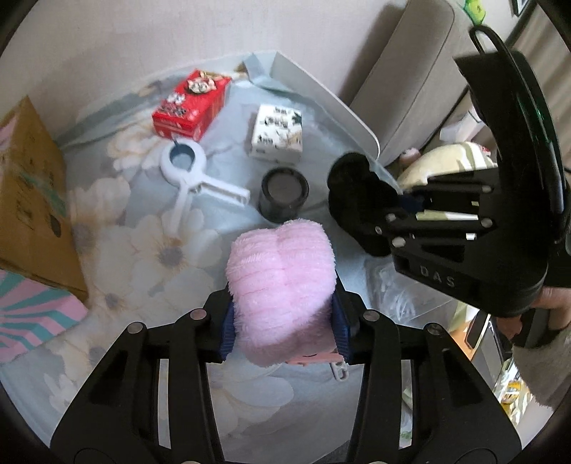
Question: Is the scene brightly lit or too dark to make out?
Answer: Brightly lit

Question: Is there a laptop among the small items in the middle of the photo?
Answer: No, there is no laptop there.

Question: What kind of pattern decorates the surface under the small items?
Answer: Floral

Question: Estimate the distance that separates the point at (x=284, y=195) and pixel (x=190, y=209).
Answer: Approx. 82 millimetres

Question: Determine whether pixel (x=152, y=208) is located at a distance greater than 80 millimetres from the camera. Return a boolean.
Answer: True

